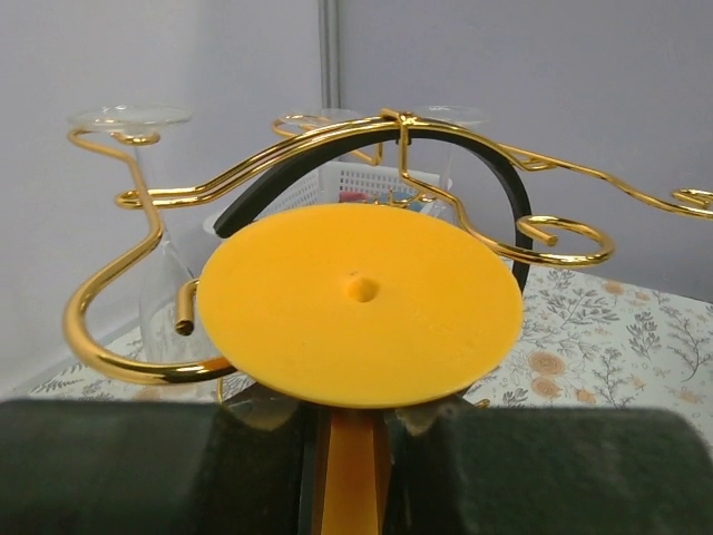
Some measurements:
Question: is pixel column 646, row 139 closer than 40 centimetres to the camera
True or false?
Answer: false

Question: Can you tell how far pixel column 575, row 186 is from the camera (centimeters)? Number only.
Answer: 68.0

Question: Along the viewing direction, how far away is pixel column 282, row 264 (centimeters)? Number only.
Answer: 10.4

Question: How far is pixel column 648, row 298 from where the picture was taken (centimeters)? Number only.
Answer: 60.1

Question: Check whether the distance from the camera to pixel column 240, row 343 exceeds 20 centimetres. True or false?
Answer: false

